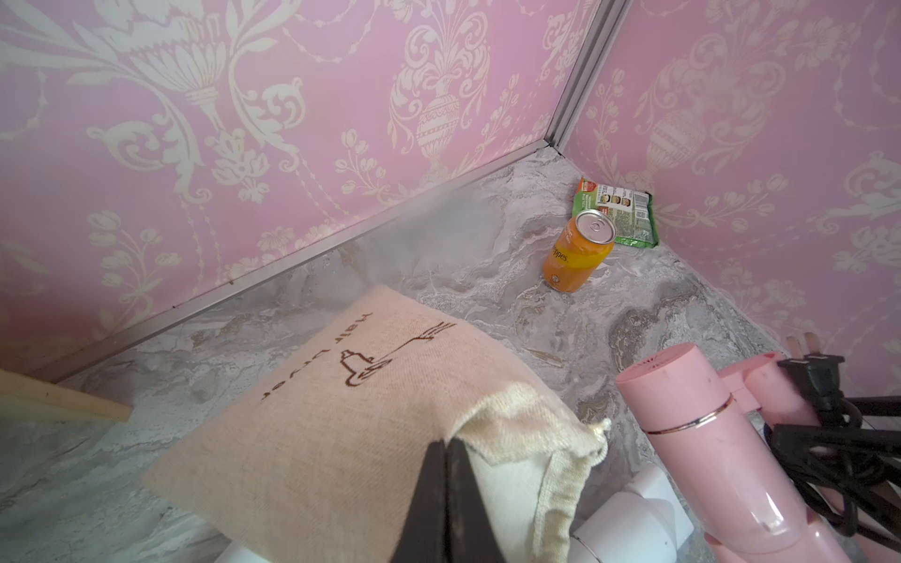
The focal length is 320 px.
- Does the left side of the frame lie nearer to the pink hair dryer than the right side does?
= no
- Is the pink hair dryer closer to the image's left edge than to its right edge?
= no
